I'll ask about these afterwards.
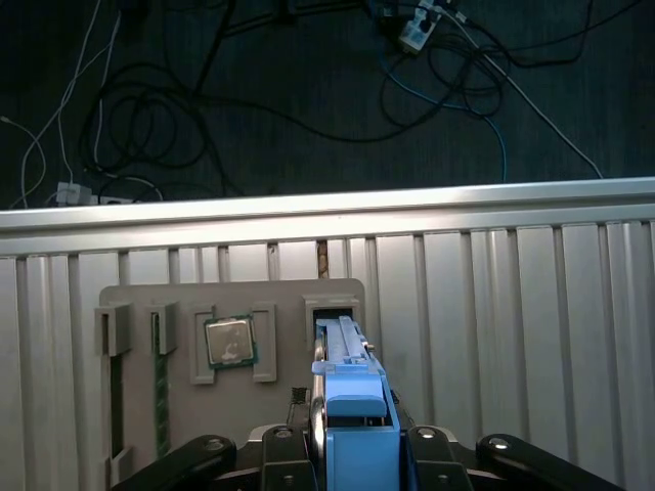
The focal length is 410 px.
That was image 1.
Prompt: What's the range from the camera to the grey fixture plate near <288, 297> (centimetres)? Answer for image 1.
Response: 31.8 cm

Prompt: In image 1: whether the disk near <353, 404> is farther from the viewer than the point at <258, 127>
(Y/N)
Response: N

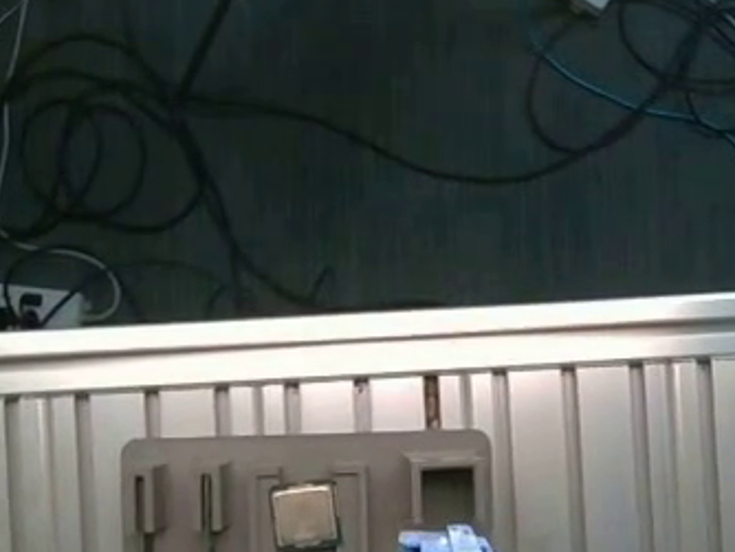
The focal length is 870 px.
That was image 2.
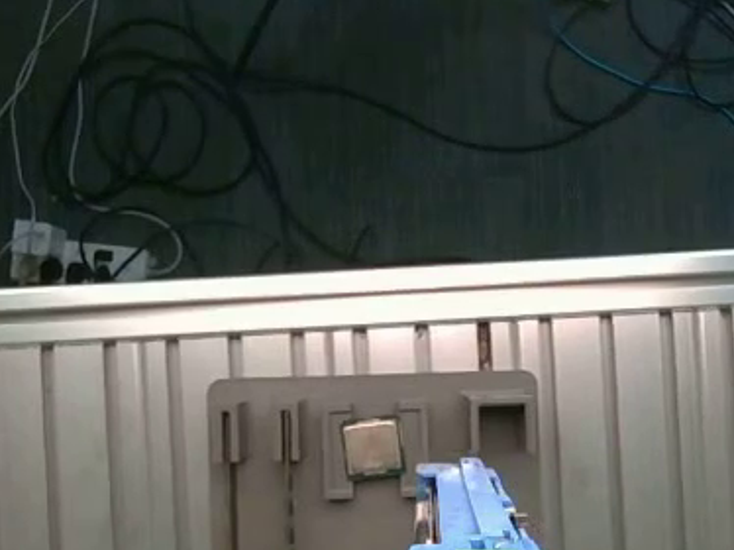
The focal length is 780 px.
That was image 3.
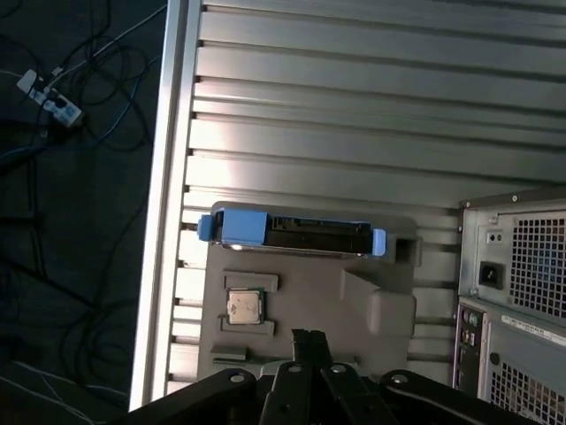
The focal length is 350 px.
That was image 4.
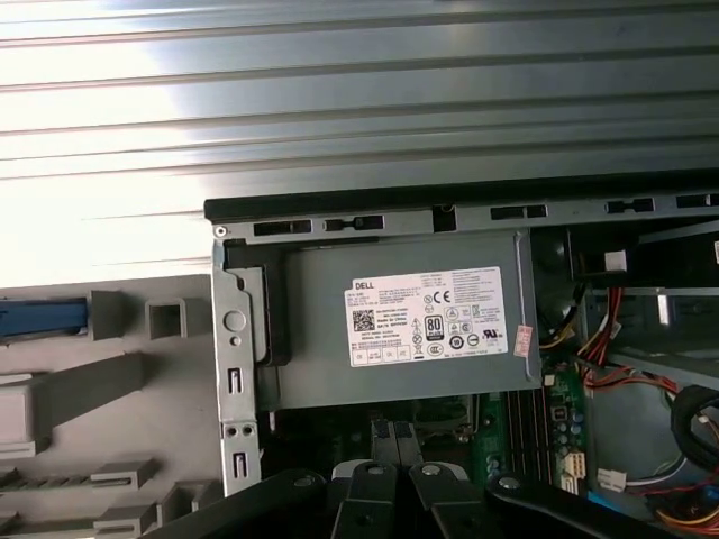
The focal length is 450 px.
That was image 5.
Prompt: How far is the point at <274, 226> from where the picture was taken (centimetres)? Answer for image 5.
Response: 20.8 cm

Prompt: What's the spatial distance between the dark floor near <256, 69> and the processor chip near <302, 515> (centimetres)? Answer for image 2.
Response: 103.7 cm

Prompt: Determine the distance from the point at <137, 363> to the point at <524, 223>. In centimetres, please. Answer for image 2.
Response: 94.6 cm

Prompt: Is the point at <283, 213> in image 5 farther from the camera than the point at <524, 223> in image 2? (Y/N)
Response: N

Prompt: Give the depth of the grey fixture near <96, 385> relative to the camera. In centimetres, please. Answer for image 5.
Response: 29.5 cm

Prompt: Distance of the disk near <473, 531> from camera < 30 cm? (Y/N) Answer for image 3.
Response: Y

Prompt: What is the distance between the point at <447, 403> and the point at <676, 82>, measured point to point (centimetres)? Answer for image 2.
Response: 106.8 cm

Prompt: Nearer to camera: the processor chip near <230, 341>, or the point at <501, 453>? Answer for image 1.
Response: the point at <501, 453>

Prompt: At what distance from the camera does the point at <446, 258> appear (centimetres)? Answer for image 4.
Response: 37.7 cm

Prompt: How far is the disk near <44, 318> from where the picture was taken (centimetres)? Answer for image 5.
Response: 28.3 cm

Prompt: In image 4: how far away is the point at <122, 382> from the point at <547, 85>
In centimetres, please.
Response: 134.0 cm

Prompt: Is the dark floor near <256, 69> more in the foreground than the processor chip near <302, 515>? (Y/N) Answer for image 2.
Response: N

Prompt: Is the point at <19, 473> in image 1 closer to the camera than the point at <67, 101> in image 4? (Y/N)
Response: Y

